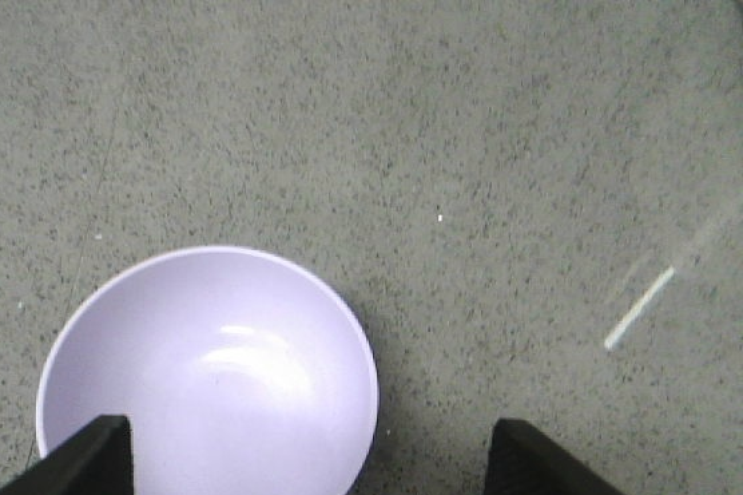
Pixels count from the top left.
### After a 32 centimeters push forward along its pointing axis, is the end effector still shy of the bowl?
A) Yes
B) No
B

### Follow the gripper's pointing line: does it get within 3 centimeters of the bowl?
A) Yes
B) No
B

